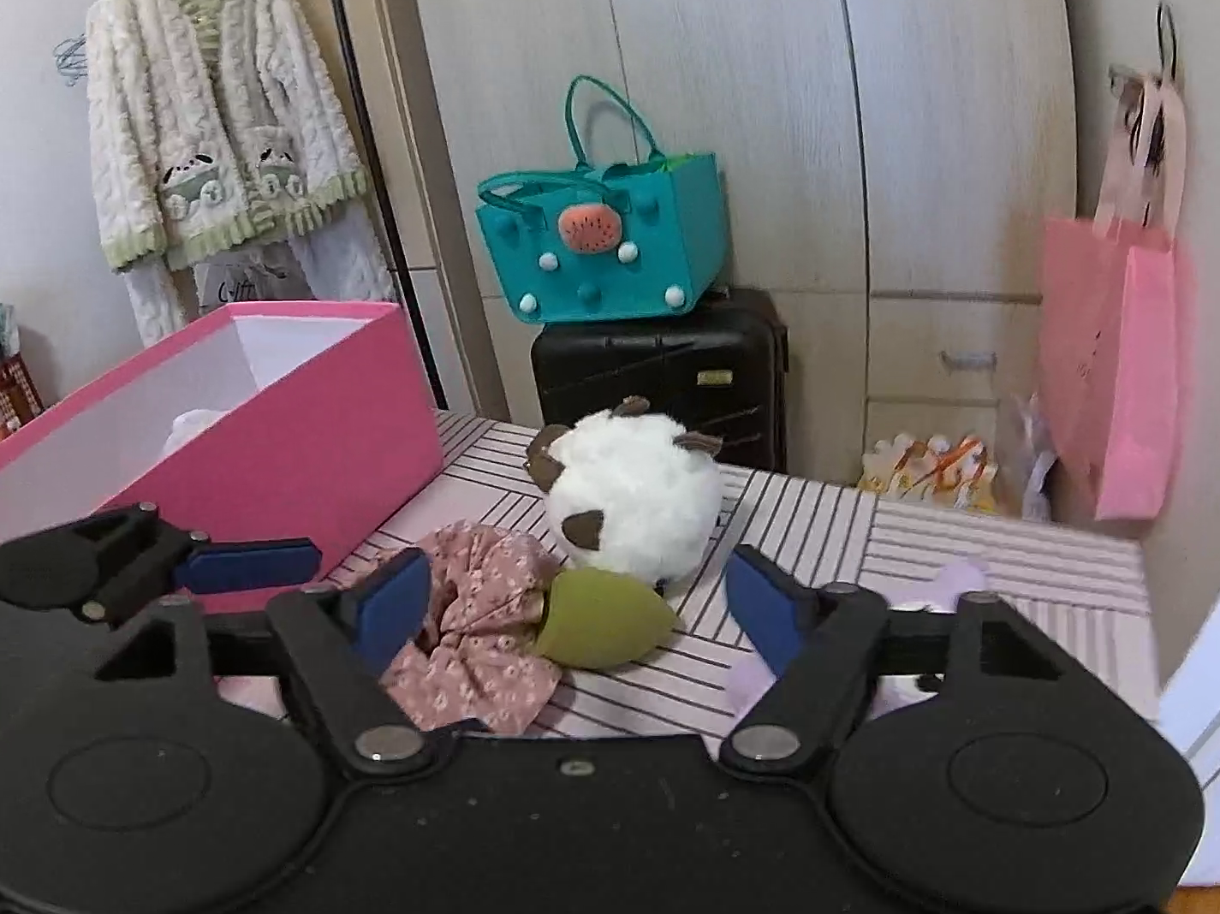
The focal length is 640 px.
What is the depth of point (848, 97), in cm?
78.3
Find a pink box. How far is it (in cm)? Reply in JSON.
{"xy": [324, 439], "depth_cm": 31.2}
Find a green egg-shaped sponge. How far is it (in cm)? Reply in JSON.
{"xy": [605, 621], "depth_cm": 23.2}
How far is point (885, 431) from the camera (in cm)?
102.7
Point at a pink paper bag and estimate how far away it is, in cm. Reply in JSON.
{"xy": [1109, 339], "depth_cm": 44.8}
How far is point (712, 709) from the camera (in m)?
0.22
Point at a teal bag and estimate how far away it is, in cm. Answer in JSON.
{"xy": [591, 242], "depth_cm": 82.6}
